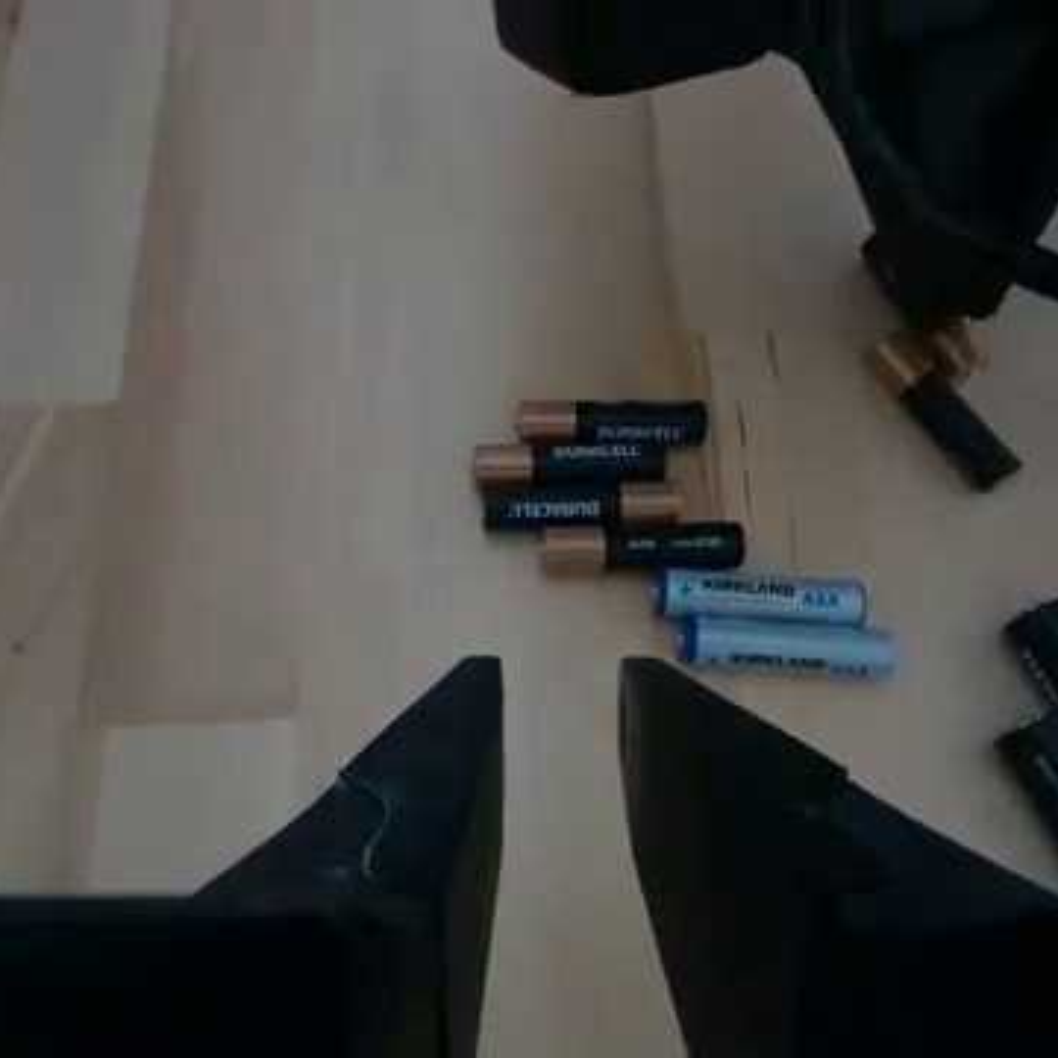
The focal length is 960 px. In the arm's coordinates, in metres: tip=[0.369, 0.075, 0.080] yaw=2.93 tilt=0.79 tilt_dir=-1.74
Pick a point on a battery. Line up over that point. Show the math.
Battery: pixel (756, 598)
Where the gripper would land: (528, 818)
Gap right in the image ≈ 0.048 m
Gap up in the image ≈ 0.043 m
Image right, in the arm's axes = (cos(yaw), sin(yaw)) = (cos(2.93), sin(2.93)) = (-0.978, 0.210)
Image up, in the arm's axes = (-sin(yaw), cos(yaw)) = (-0.210, -0.978)
Move = gap right × image right + gap up × image up = 0.048 × (-0.978, 0.210) + 0.043 × (-0.210, -0.978) = (-0.056, -0.032) m
Target = tip + move = (0.369, 0.075) + (-0.056, -0.032) = (0.313, 0.043) m
Distance to move = √((-0.056)² + (-0.032)²) = 0.064 m
Lined up already (within 0.02 m)? 0.064 ≥ 0.02, so no
